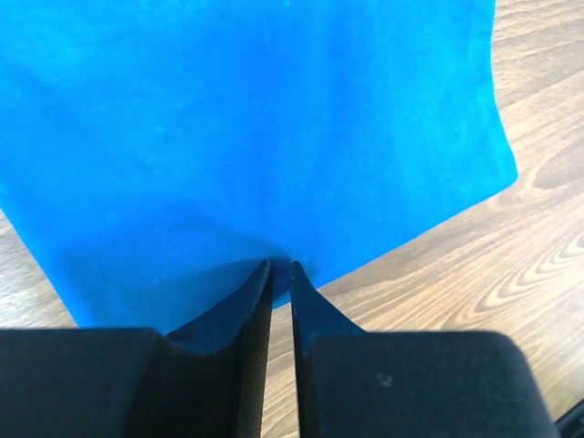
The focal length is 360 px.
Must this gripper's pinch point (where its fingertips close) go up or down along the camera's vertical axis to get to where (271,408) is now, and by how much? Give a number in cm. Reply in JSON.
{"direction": "down", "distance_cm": 7.4}

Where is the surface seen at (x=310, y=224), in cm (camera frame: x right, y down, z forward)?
(0.7, 0.1, 15.8)

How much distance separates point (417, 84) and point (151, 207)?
126 mm

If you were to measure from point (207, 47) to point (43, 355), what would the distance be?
115 mm

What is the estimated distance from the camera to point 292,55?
135 mm

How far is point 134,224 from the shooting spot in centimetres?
12.5

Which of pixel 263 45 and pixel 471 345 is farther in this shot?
pixel 263 45

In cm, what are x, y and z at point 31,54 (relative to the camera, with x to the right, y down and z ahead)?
(-7.6, -4.9, 10.2)

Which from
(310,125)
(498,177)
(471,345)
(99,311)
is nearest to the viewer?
(471,345)

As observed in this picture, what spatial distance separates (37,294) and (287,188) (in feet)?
0.319

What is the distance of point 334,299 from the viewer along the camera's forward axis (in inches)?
6.96

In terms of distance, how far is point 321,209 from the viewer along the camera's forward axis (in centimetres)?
15.9

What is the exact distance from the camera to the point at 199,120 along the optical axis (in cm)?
12.7

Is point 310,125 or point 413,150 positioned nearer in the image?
point 310,125

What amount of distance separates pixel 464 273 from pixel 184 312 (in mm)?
165

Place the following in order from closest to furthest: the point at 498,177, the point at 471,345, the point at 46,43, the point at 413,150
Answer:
the point at 471,345
the point at 46,43
the point at 413,150
the point at 498,177

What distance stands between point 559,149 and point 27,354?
27.8cm

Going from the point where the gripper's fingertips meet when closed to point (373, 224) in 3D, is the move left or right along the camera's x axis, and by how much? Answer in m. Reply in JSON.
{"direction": "right", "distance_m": 0.045}

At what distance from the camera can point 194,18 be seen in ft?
0.383

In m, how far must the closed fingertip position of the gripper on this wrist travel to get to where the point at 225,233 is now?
0.027

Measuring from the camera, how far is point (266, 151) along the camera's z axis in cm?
14.1

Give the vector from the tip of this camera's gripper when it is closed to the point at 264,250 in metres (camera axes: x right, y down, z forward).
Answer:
(-0.006, -0.007, 0.002)

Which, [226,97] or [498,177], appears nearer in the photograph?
[226,97]

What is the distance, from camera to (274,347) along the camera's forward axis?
168 mm

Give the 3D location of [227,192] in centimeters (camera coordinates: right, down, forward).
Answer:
(-2.6, -1.2, 13.8)

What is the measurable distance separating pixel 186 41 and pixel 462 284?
0.646 feet

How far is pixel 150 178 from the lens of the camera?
12.4cm
